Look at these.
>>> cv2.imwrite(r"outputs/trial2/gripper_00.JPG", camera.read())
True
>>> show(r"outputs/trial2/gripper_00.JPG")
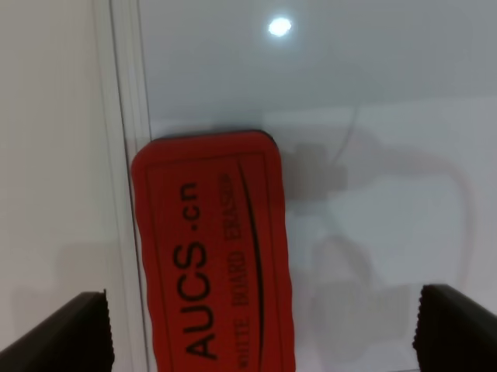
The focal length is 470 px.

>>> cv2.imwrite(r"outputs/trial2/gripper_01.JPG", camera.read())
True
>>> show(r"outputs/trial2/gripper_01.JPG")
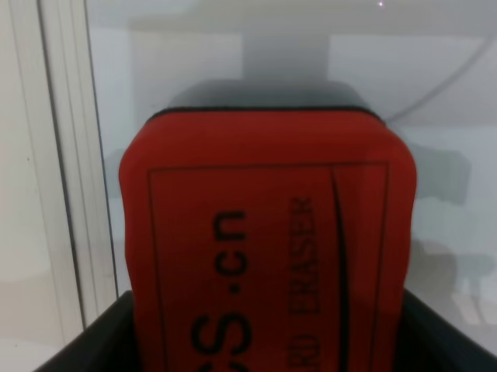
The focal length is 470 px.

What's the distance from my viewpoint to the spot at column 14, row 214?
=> 12.3 centimetres or so.
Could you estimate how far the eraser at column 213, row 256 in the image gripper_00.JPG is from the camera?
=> Somewhere near 17.5 centimetres.
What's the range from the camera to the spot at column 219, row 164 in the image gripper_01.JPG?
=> Approximately 8.5 centimetres.
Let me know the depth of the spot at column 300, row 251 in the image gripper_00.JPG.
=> 19.7 centimetres or so.
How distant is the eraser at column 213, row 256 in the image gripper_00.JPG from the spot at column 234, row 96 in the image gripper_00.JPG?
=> My estimate is 6.2 centimetres.
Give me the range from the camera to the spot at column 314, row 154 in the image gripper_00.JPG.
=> Estimated at 19.0 centimetres.
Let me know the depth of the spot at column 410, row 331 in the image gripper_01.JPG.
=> Looks like 9.1 centimetres.
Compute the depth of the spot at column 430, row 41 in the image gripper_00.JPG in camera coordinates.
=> The depth is 18.4 centimetres.
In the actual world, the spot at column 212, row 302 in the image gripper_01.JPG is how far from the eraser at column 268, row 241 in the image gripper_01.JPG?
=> Estimated: 1.6 centimetres.
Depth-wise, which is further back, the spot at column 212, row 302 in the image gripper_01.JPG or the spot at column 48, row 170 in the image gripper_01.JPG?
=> The spot at column 48, row 170 in the image gripper_01.JPG lies farther out.
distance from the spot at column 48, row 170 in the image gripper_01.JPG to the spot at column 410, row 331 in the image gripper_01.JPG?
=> My estimate is 9.1 centimetres.
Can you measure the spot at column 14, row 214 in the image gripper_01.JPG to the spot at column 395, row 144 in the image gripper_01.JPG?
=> Estimated: 9.6 centimetres.
